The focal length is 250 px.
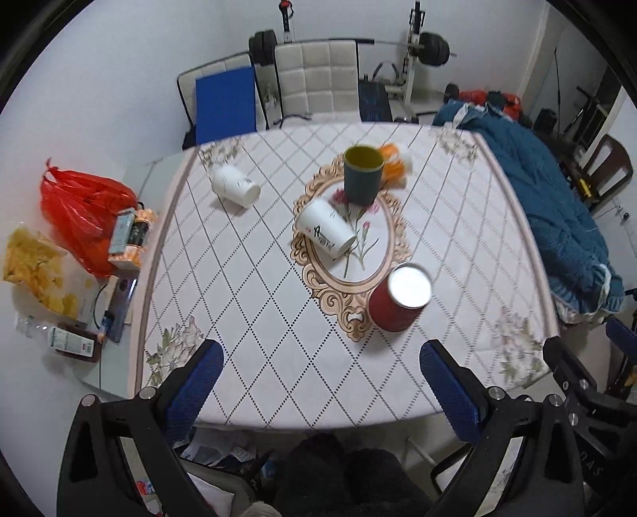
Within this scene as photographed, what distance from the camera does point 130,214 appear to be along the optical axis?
0.41 metres

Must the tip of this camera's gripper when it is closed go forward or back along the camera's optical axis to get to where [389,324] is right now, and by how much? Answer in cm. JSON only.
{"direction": "forward", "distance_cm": 20.8}

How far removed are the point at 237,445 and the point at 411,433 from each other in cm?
75.3

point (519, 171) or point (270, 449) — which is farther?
point (519, 171)

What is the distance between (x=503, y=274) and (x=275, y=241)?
0.45m

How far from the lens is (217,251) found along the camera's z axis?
440mm

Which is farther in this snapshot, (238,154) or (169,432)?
(238,154)

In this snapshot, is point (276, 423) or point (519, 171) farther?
point (519, 171)

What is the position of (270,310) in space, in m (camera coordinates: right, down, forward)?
(-0.081, 0.067, 0.389)

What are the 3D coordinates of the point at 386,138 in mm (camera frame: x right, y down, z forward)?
(168, -335, 541)

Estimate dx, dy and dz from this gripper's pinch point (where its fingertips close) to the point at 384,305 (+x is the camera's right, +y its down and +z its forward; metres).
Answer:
(0.084, 0.012, 0.179)

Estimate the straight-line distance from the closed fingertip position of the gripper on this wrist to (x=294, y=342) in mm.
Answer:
251

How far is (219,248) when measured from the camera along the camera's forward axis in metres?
0.44

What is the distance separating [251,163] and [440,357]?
0.57m

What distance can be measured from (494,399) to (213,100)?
49.92 inches

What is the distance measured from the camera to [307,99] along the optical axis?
3.303 ft

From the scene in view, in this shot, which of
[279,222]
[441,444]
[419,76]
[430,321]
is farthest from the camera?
[419,76]

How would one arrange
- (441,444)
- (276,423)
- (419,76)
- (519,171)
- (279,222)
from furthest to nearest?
(419,76)
(519,171)
(441,444)
(279,222)
(276,423)

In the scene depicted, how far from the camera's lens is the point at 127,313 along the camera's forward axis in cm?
39.7

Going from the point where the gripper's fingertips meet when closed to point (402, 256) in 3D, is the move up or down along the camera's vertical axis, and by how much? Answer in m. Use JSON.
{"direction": "up", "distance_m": 0.058}

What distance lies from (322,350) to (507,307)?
0.35 m

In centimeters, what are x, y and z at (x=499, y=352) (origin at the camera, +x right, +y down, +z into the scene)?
(31.7, 14.5, 32.7)

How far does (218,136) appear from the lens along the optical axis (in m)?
0.91

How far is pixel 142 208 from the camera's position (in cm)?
52.0

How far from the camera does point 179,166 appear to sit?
56.1 cm

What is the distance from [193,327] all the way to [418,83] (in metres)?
2.66

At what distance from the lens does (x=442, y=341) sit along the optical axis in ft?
1.14
